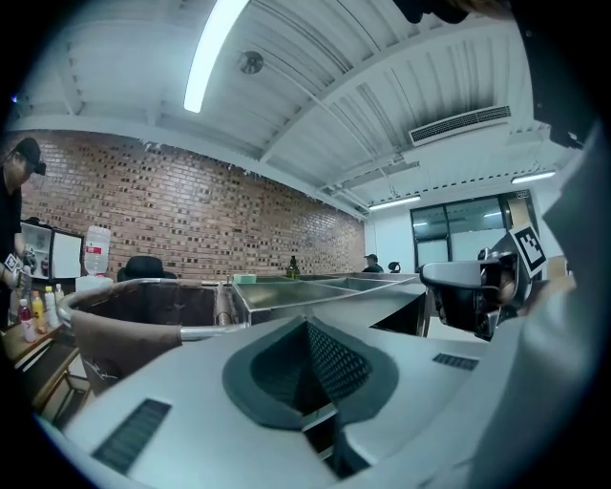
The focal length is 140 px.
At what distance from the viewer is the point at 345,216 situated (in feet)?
16.766

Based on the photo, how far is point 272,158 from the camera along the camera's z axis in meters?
3.156

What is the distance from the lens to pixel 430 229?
4.489m

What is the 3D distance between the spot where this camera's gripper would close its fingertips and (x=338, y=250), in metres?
4.632

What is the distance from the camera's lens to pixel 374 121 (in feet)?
6.710

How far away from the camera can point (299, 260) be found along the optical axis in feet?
11.394

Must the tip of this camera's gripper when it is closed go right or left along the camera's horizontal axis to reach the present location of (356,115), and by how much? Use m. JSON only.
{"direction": "right", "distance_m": 0.843}

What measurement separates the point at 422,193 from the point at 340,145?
3851mm

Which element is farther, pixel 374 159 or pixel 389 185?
pixel 389 185

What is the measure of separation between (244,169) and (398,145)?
335.8 cm

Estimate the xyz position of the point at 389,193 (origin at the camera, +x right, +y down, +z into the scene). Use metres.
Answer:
(2.983, -1.856, 4.713)

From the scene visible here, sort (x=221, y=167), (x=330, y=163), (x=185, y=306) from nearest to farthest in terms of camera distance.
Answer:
1. (x=185, y=306)
2. (x=221, y=167)
3. (x=330, y=163)

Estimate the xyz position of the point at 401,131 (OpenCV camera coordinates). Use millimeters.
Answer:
(1838, -2231, 2119)

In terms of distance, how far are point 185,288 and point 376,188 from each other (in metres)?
5.330

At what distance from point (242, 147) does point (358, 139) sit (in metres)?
2.419

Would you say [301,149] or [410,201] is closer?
[301,149]

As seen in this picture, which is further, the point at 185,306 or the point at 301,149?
the point at 301,149

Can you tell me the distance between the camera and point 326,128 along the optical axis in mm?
2347

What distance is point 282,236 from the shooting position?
3.163m

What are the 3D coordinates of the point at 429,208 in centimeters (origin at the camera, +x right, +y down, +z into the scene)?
(465.0, -136.6, 452.6)

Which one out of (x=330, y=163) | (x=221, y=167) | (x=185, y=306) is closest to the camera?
(x=185, y=306)

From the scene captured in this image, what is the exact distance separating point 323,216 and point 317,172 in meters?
1.275

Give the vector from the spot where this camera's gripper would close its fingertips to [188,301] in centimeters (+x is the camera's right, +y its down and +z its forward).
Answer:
(-53.1, 19.7, 39.0)

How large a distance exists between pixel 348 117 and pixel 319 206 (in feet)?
8.042

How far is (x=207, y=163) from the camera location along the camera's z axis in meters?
2.146

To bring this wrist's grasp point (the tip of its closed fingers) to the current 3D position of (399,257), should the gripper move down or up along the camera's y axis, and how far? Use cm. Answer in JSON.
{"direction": "down", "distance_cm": 47.0}

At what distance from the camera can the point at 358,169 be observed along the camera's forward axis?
3195mm
